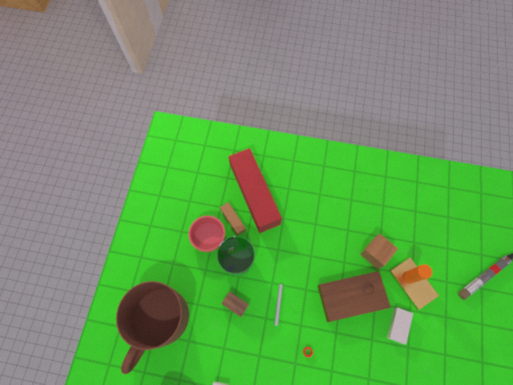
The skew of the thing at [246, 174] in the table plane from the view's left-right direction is 67°.
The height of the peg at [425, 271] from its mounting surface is 6 cm.
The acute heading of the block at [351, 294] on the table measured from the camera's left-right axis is 12°.
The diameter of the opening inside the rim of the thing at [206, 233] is 5 cm.
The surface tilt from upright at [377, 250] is 90°.
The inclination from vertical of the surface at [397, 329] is 90°.
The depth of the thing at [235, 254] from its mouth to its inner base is 5 cm.
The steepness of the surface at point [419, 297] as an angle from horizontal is 0°.
